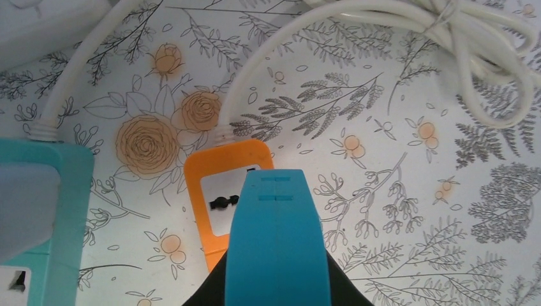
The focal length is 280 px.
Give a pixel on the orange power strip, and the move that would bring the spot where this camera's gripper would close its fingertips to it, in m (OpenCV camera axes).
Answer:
(222, 153), offset (-0.028, -0.033, 0.056)

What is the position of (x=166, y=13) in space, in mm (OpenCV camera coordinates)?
(-68, -89, 177)

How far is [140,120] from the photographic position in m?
0.17

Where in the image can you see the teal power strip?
[64,210]

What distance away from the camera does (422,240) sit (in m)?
0.20

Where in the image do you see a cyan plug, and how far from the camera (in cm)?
(71,191), 15.2 cm

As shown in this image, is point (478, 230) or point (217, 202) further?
point (478, 230)

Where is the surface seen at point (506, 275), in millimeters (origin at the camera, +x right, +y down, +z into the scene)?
(178, 93, 207)

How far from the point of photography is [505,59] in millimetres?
174

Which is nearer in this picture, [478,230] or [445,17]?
[445,17]

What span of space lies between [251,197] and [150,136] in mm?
122

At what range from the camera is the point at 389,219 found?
196mm

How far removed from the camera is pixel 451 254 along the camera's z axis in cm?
20.2

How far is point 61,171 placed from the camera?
0.465ft

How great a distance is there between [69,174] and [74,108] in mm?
47

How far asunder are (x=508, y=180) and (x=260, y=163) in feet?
0.64

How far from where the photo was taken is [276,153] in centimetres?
18.6

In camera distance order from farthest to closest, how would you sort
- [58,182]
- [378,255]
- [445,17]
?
1. [378,255]
2. [445,17]
3. [58,182]

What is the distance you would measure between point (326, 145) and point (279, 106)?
42 mm

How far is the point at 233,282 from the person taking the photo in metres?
0.06
